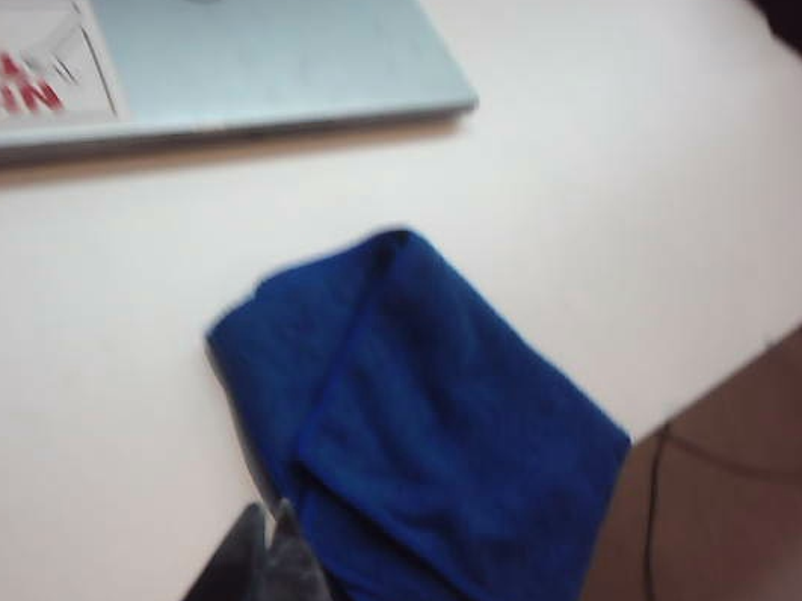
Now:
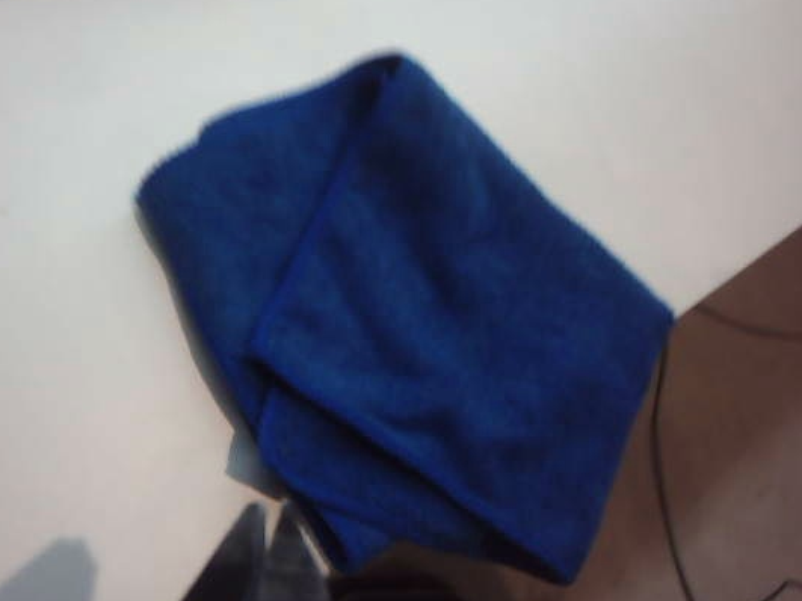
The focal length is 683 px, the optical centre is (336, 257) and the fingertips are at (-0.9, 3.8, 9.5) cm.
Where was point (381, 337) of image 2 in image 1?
[394, 449]
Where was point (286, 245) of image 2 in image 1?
[320, 374]
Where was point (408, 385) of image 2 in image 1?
[415, 489]
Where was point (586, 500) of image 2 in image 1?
[562, 594]
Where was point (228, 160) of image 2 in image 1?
[278, 308]
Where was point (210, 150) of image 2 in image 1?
[265, 299]
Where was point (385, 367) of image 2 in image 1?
[397, 474]
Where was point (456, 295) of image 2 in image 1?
[453, 417]
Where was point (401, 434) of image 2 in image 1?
[410, 529]
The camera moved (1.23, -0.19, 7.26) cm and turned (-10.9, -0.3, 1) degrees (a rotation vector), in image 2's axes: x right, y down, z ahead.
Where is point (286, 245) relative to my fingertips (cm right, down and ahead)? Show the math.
Match in image 1: (320, 374)
Lens distortion: small
Corrected for the turn = (320, 374) rotated by (10.9, 0.3, -1) degrees = (325, 243)
Parallax in x = 325 − 286 = 39 px
Pixels from centre = 325 − 336 = -11 px
Depth = (focal length × move right − pixels from centre × move ahead) ÷ parallax = (683 × 1.23 − (-11) × 7.26) ÷ 39 = (840.09 − (-79.86)) ÷ 39 = 919.95 ÷ 39 = 23.6 cm
Right of the camera = (x − centre x) × depth ÷ focal length = (286 − 336) × 23.6 ÷ 683 = -1.7 cm
Down from the camera = (y − centre y) × depth ÷ focal length = (245 − 257) × 23.6 ÷ 683 = -0.4 cm
Offset = (right, down, depth) − fingertips = (-1.7, -0.4, 23.6) − (-0.9, 3.8, 9.5) = (-0.8, -4.2, 14.1) cm
Between the fingers? no
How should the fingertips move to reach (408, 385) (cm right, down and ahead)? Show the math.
Match in image 1: (415, 489)
Lens distortion: small
Corrected for the turn = (415, 489) rotated by (10.9, 0.3, -1) degrees = (418, 350)
Parallax in y = 350 − 385 = -35 px
Pixels from centre = 350 − 257 = 93 px
Depth = (focal length × move down − pixels from centre × move ahead) ÷ parallax = (683 × (-0.19) − 93 × 7.26) ÷ (-35) = (-129.77 − 675.18) ÷ (-35) = -804.95 ÷ (-35) = 23.0 cm
Right of the camera = (x − centre x) × depth ÷ focal length = (408 − 336) × 23.0 ÷ 683 = 2.4 cm
Down from the camera = (y − centre y) × depth ÷ focal length = (385 − 257) × 23.0 ÷ 683 = 4.3 cm
Offset = (right, down, depth) − fingertips = (2.4, 4.3, 23.0) − (-0.9, 3.8, 9.5) = (3.3, 0.5, 13.5) cm
Between the fingers? no
